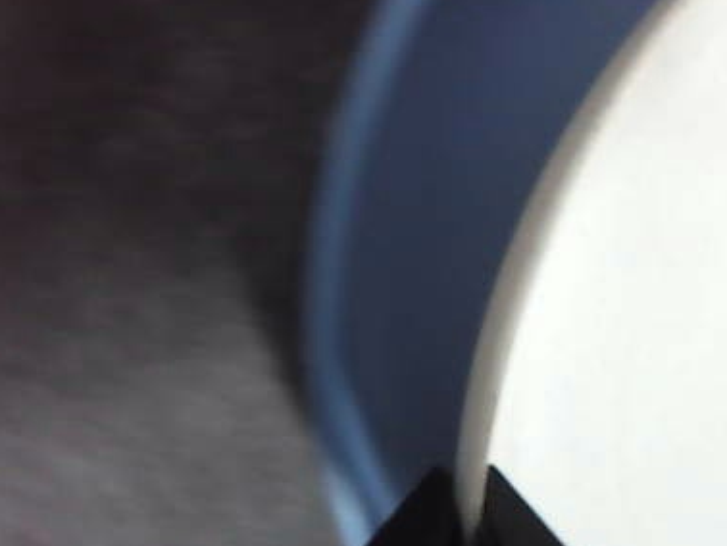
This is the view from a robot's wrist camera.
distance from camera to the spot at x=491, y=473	0.111 m.
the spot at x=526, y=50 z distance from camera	0.145 m.
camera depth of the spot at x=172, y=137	0.140 m.
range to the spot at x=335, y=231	0.146 m.
